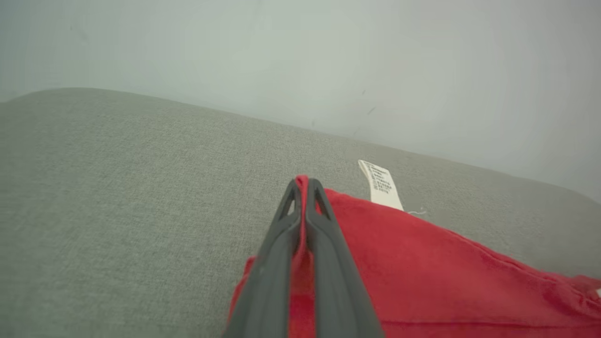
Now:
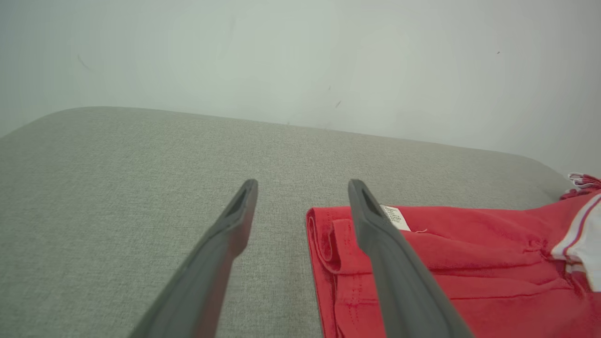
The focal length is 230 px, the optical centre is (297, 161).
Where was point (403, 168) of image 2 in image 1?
[472, 216]
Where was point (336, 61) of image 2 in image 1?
[383, 57]
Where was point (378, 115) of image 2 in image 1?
[419, 125]
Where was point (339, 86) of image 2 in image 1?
[380, 87]
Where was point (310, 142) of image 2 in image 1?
[351, 164]
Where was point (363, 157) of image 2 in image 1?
[421, 195]
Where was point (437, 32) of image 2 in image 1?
[511, 33]
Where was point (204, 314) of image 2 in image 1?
on the gripper
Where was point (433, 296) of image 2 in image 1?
on the gripper
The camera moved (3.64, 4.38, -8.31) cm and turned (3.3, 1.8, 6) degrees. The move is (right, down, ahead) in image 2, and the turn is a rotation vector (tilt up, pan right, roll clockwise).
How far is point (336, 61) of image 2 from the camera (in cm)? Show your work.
Same point in image 1: (383, 57)
Lens distortion: small
Without the rotation = (383, 57) rotated by (-3.3, -1.8, -6) degrees = (363, 66)
Shift in x = 363 - 336 = 27 px
Pixels from centre = 363 - 297 = 66 px
Depth = (focal length × move right - pixels from centre × move ahead) / shift = (230 × 3.64 - 66 × (-8.31)) / 27 = (837.2 - (-548.46)) / 27 = 1385.66 / 27 = 51.3 cm
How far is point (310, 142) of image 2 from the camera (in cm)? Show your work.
Same point in image 1: (351, 164)
Lens distortion: small
Without the rotation = (351, 164) rotated by (-3.3, -1.8, -6) degrees = (344, 172)
Shift in x = 344 - 310 = 34 px
Pixels from centre = 344 - 297 = 47 px
Depth = (focal length × move right - pixels from centre × move ahead) / shift = (230 × 3.64 - 47 × (-8.31)) / 34 = (837.2 - (-390.57)) / 34 = 1227.77 / 34 = 36.1 cm
